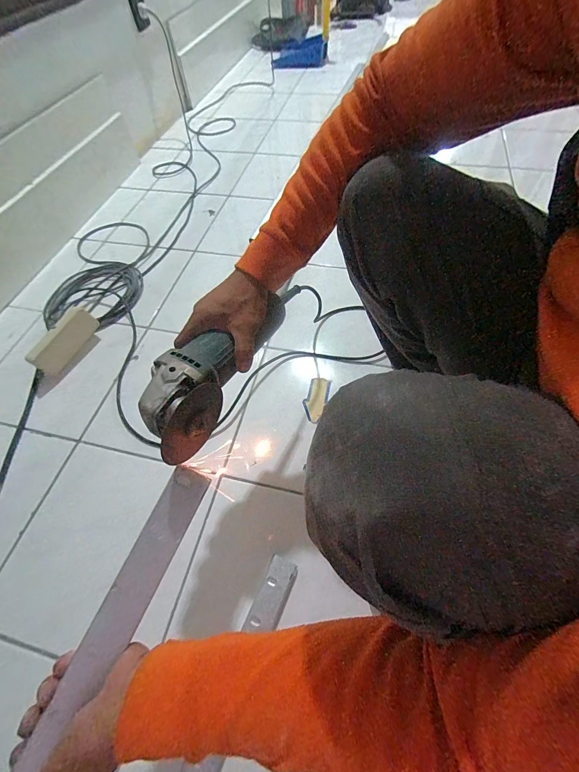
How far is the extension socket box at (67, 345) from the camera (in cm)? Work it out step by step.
Opposite edges: (90, 313), (37, 370)
True span ≈ 17.1 cm
Apparent span = √((90 − 37)² + (370 − 313)²) = 78 px
Focal length ≈ 320 px
Distance from the camera = focal length × true span / apparent span = 320 × 17.1 / 78 = 70.2 cm
